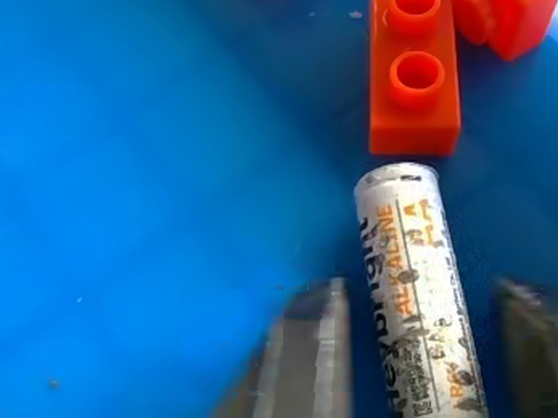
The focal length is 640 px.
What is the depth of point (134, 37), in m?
0.13
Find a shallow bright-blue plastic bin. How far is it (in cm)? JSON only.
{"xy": [94, 134], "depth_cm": 12.3}
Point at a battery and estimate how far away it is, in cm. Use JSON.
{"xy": [428, 359], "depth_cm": 9.3}
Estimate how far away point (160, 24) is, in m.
0.13
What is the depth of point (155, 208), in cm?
11.6
